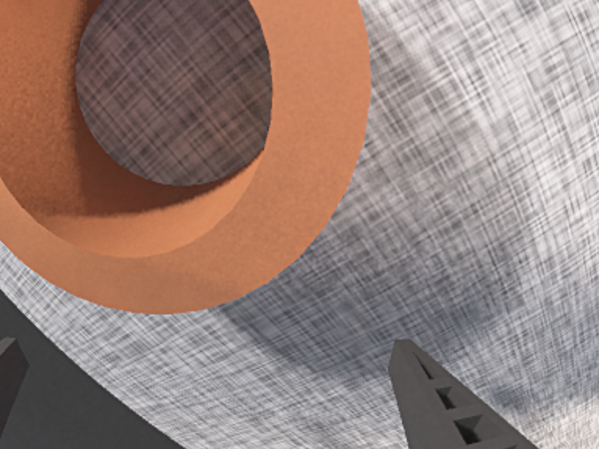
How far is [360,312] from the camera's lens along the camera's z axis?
0.485 ft

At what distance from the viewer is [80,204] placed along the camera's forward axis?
0.317ft

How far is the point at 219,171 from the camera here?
0.124m

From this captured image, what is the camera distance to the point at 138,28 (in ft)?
0.336

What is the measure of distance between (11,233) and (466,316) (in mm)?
169

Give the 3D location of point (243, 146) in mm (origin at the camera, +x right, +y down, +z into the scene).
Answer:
(-18, -26, 120)

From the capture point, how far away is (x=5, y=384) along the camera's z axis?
2.94 inches

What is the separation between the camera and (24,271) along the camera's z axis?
0.493 feet

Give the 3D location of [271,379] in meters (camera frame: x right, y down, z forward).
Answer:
(-0.013, 0.074, 0.169)

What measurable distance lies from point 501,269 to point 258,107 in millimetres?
110

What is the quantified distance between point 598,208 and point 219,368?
0.604 feet

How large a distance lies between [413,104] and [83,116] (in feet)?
0.370

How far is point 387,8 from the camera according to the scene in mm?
98

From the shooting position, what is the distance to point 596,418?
0.617ft

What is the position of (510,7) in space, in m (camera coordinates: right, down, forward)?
(0.068, -0.069, 0.093)

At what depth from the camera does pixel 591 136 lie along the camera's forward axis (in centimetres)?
10.9
